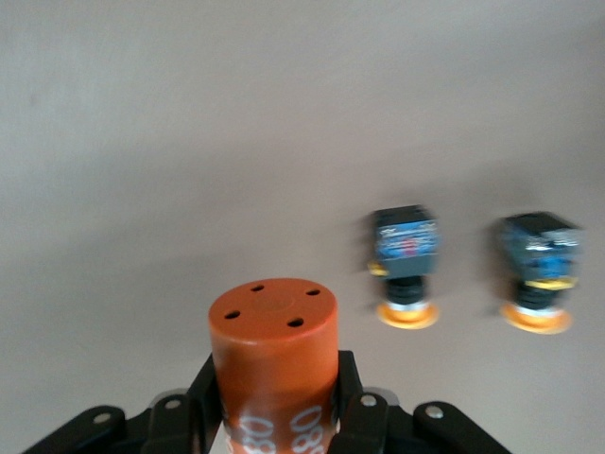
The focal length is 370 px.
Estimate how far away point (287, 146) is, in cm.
22.6
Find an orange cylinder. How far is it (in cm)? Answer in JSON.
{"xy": [274, 326], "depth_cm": 12.0}
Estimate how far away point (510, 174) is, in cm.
23.9
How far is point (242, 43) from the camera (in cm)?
20.3
